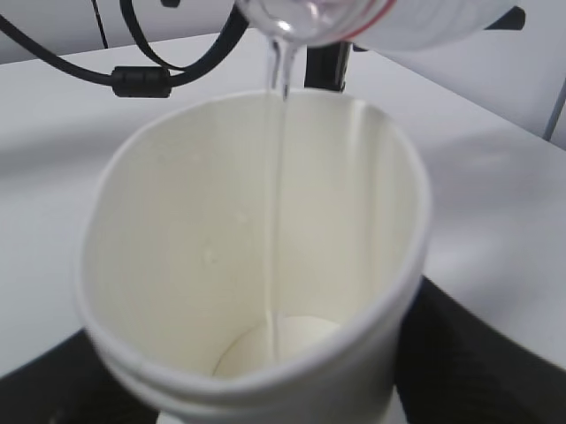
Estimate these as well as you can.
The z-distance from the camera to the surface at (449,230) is 11.0 inches.
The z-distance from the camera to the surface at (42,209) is 12.7 inches.
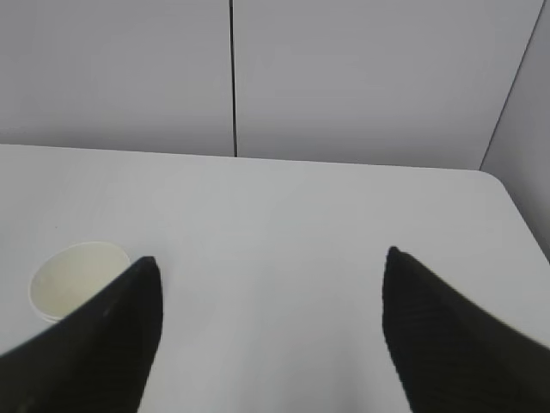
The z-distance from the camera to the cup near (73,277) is 13.9 inches.
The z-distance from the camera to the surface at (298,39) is 21.5 inches.
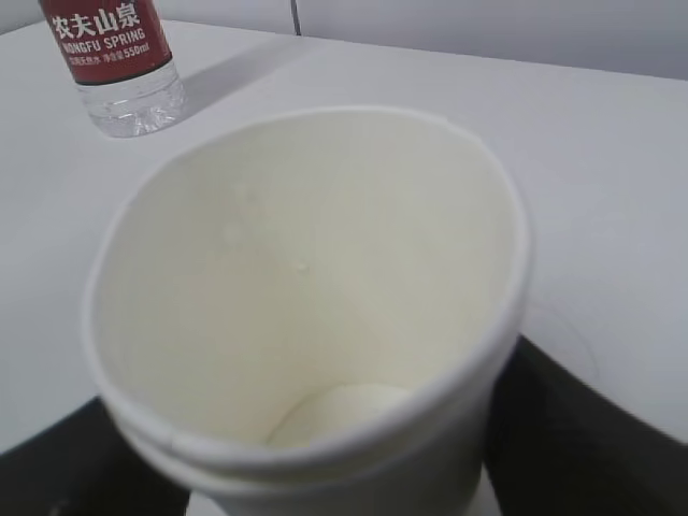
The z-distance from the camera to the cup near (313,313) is 5.6 inches.
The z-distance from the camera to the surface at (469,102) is 12.4 inches.
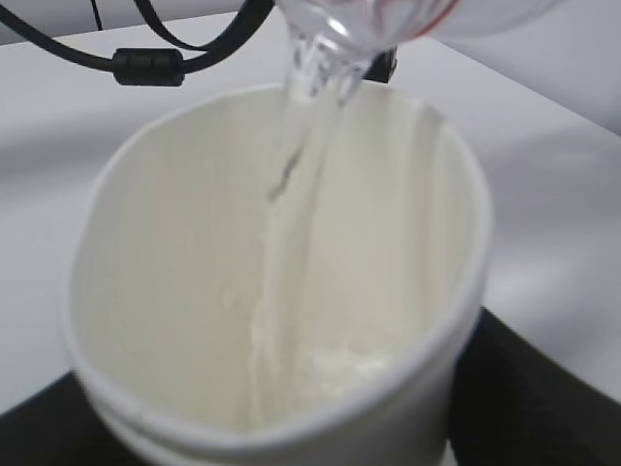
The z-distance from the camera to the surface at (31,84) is 19.9 inches.
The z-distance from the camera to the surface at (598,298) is 9.9 inches.
